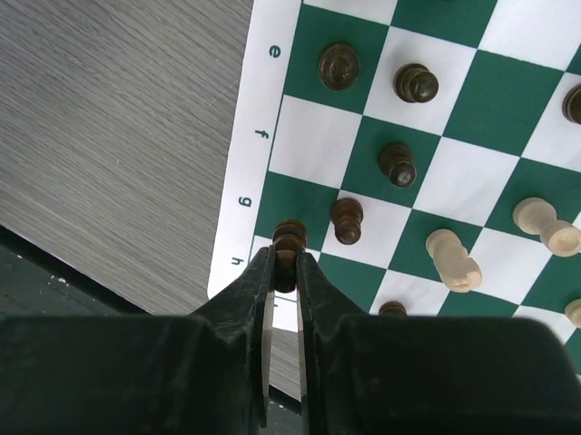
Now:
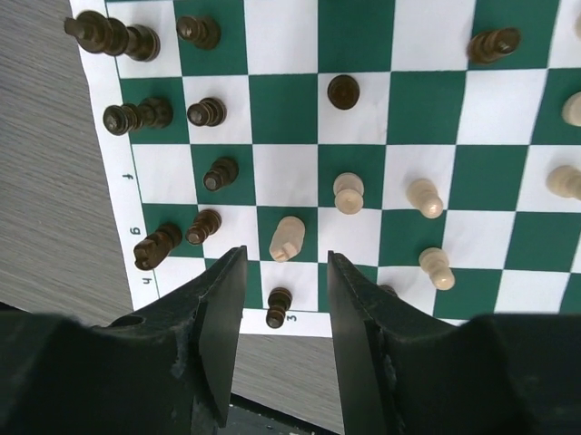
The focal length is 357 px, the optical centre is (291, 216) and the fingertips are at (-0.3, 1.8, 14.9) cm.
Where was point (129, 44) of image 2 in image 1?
out of view
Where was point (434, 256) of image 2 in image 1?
out of view
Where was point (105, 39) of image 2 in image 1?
out of view
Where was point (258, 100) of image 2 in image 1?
[474, 84]
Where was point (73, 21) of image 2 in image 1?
out of view
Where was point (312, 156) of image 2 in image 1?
[506, 169]
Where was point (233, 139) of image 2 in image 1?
[420, 123]
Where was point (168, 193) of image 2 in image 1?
[306, 167]
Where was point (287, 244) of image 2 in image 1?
[472, 273]
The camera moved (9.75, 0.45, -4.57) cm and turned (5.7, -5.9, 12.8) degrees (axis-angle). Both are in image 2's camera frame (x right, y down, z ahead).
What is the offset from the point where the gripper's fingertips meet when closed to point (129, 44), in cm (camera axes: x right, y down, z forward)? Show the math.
Same point in image 1: out of view, so can't triangulate
Estimated depth ~ 16.9 cm
Right of the camera ~ -7.8 cm
Down from the camera ~ -8.3 cm
Offset = (right, down, depth) - fingertips = (-7.8, -8.3, 16.9) - (-0.3, 1.8, 14.9) = (-7.5, -10.1, 2.0) cm
If I closed now, would that point be between the fingertips? no
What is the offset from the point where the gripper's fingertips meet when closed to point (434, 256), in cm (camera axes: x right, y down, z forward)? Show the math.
Same point in image 1: out of view, so can't triangulate
Estimated depth ~ 20.4 cm
Right of the camera = (x - centre x) * depth / focal length = (434 - 291) * 20.4 / 357 = 8.2 cm
Down from the camera = (y - centre y) * depth / focal length = (256 - 216) * 20.4 / 357 = 2.3 cm
Offset = (right, down, depth) - fingertips = (8.2, 2.3, 20.4) - (-0.3, 1.8, 14.9) = (8.5, 0.5, 5.5) cm
If I closed now, would that point be between the fingertips? no
